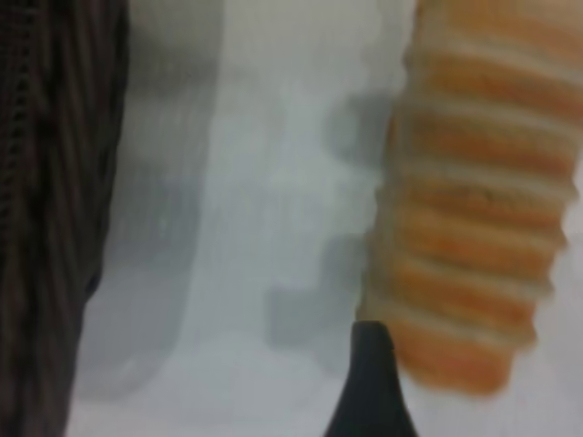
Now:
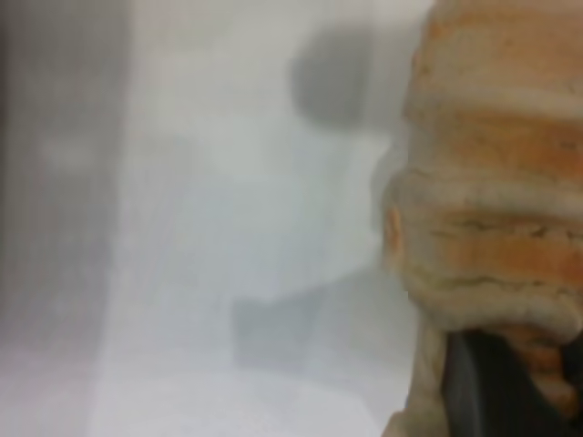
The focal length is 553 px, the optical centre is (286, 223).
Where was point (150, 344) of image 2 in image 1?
[226, 268]
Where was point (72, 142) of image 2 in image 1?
[162, 99]
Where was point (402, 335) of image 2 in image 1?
hidden
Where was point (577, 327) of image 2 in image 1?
moved
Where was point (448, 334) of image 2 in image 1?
moved
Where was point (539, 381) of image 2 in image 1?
on the gripper
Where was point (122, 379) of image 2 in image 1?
[203, 299]
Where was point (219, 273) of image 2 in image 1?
[282, 205]
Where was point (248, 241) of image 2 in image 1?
[305, 177]
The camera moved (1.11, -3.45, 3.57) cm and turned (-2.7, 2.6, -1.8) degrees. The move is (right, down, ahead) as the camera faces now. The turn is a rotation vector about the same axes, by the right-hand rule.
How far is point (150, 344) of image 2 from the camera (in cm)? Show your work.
In image 1: (226, 268)
Lens distortion: small
Without the rotation = (226, 268) rotated by (2.7, -2.6, 1.8) degrees = (200, 240)
Shift in y = 240 - 344 = -104 px
Pixels from centre = 240 - 223 = 17 px
Depth = (focal length * move down - pixels from centre * move ahead) / shift = (553 * (-3.45) - 17 * 3.57) / (-104) = (-1907.85 - 60.69) / (-104) = -1968.54 / (-104) = 18.9 cm
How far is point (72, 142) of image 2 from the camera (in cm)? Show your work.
In image 1: (162, 99)
Lens distortion: small
Without the rotation = (162, 99) rotated by (2.7, -2.6, 1.8) degrees = (138, 65)
Shift in y = 65 - 142 = -77 px
Pixels from centre = 65 - 223 = -158 px
Depth = (focal length * move down - pixels from centre * move ahead) / shift = (553 * (-3.45) - (-158) * 3.57) / (-77) = (-1907.85 - (-564.06)) / (-77) = -1343.79 / (-77) = 17.5 cm
